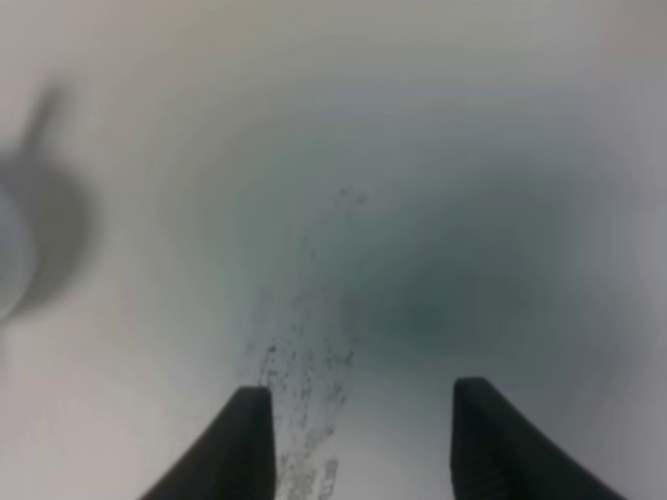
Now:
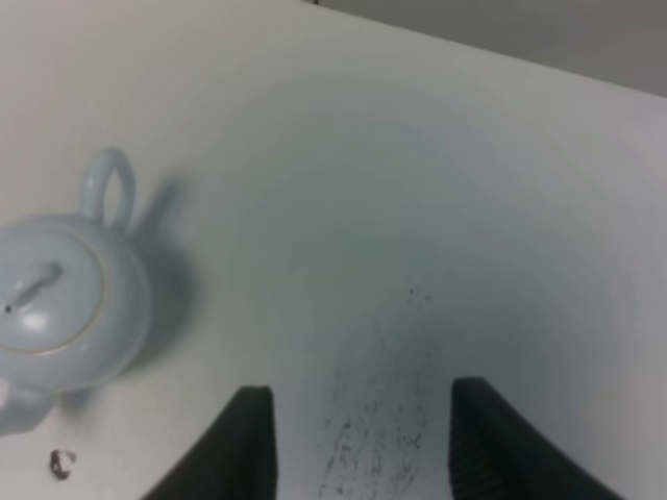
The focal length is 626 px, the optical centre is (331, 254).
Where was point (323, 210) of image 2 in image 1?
[234, 109]
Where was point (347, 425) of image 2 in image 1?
[272, 349]
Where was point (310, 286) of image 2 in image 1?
[223, 199]
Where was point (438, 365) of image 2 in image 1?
[371, 277]
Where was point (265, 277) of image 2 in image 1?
[171, 192]
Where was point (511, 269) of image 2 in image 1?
[453, 163]
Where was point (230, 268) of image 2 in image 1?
[130, 183]
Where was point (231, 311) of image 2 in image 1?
[136, 233]
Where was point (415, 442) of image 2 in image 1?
[347, 361]
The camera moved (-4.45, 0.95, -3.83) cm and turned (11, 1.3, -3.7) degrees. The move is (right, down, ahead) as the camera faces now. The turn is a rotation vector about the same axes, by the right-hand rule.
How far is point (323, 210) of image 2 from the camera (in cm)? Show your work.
Match in image 1: (234, 109)
Lens distortion: small
Corrected for the turn = (234, 109) rotated by (-11, -1.3, 3.7) degrees = (228, 225)
Disparity in x = 228 - 323 = -95 px
Pixels from centre = 228 - 331 = -103 px
Depth = (focal length × move right - pixels from centre × move ahead) / disparity = (626 × (-4.45) - (-103) × (-3.83)) / (-95) = (-2785.7 - 394.49) / (-95) = -3180.19 / (-95) = 33.5 cm
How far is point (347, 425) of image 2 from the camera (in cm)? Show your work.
Match in image 1: (272, 349)
Lens distortion: small
Corrected for the turn = (272, 349) rotated by (-11, -1.3, 3.7) degrees = (244, 473)
Disparity in x = 244 - 347 = -103 px
Pixels from centre = 244 - 331 = -87 px
Depth = (focal length × move right - pixels from centre × move ahead) / disparity = (626 × (-4.45) - (-87) × (-3.83)) / (-103) = (-2785.7 - 333.21) / (-103) = -3118.91 / (-103) = 30.3 cm
